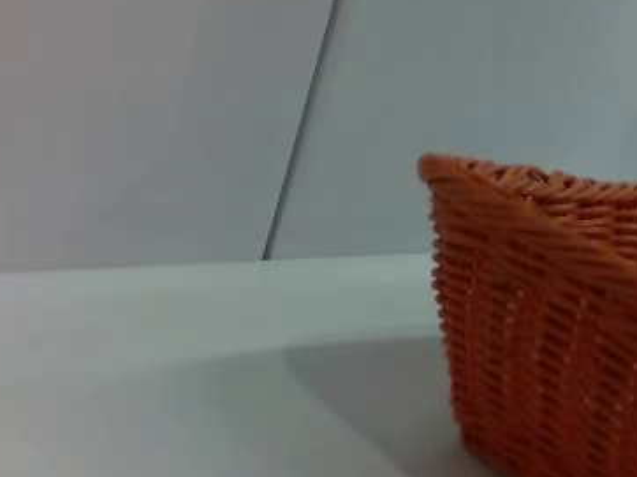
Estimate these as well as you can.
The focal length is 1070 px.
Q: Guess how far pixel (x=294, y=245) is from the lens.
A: Somewhere near 603 mm.
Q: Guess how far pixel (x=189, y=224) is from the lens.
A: Somewhere near 547 mm.
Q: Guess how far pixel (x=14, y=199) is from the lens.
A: Somewhere near 479 mm.
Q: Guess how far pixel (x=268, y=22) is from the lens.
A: Somewhere near 516 mm.
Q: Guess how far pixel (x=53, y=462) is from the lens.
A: Somewhere near 368 mm.
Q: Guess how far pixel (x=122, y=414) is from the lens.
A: Somewhere near 408 mm.
